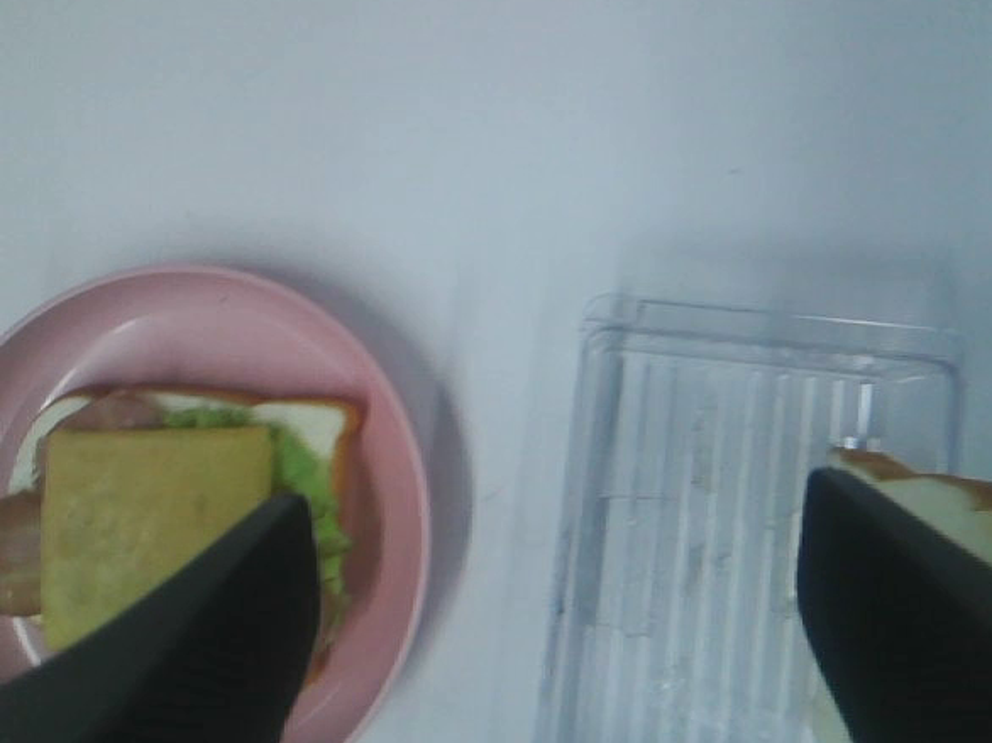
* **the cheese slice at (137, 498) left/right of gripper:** left
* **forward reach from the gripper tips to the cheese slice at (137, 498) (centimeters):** 17.7
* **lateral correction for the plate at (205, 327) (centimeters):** left 13.2
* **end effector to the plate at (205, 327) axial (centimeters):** 22.6
